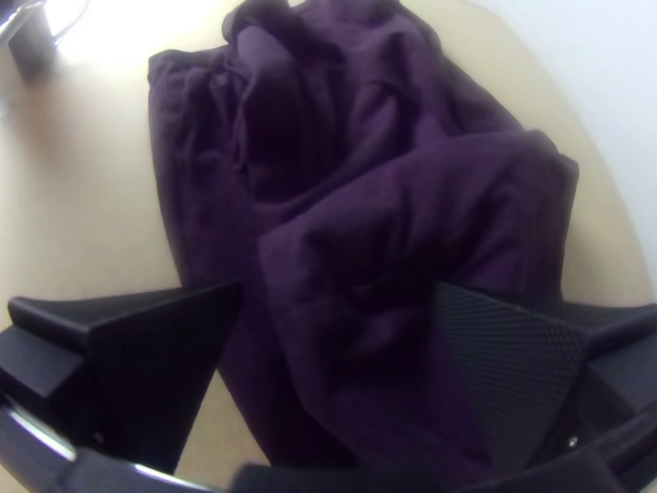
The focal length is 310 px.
> how far apart pixel x=330, y=58 and pixel x=339, y=172
Give it in inches. Reply in plain English.
As the crow flies, pixel x=330, y=58 to pixel x=339, y=172 is 4.3 in.
> is the camera less than 5 in away from pixel x=330, y=58
Yes or no?
No
> Give me the range from the camera to pixel x=157, y=288. Give it in inches. Reply in plain English.
The photo places pixel x=157, y=288 at a depth of 5.3 in.
> How far into the scene is pixel x=286, y=197, counting from the camera? Give it in inches. Reply in plain English.
The camera sees pixel x=286, y=197 at a depth of 5.5 in.
> What is the distance between the camera and pixel x=86, y=215? Give it in inches. Reply in plain English.
Pixel x=86, y=215 appears at a camera distance of 5.3 in.
